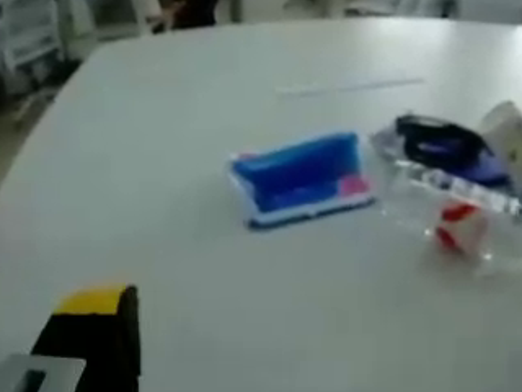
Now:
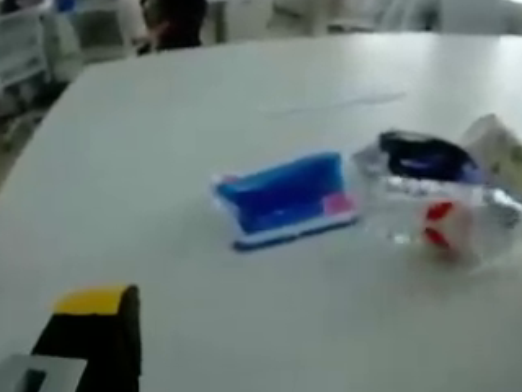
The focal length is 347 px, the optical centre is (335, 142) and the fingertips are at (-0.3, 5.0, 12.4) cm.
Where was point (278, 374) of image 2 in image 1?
[287, 357]
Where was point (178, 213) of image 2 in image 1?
[192, 191]
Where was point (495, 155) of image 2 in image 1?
[512, 143]
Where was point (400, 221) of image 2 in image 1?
[416, 205]
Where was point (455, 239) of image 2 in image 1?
[470, 226]
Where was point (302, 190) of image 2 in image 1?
[318, 169]
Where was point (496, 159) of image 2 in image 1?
[513, 146]
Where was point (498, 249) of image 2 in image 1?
[512, 238]
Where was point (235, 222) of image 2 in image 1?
[250, 201]
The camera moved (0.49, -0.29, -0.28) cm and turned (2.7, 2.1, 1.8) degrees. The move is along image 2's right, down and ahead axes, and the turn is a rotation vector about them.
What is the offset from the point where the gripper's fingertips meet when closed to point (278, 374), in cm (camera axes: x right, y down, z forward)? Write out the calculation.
In image 1: (287, 357)
Lens distortion: too large to triangulate
Depth: about 19.2 cm
Right of the camera: about -3.8 cm
Down from the camera: about 15.6 cm
Offset = (right, down, depth) - fingertips = (-3.8, 15.6, 19.2) - (-0.3, 5.0, 12.4) = (-3.5, 10.6, 6.8) cm
Between the fingers? no
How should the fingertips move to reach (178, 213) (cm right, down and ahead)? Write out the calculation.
In image 1: (192, 191)
Lens distortion: too large to triangulate
Depth: about 33.4 cm
Right of the camera: about -16.5 cm
Down from the camera: about 7.5 cm
Offset = (right, down, depth) - fingertips = (-16.5, 7.5, 33.4) - (-0.3, 5.0, 12.4) = (-16.2, 2.5, 21.0) cm
Between the fingers? no
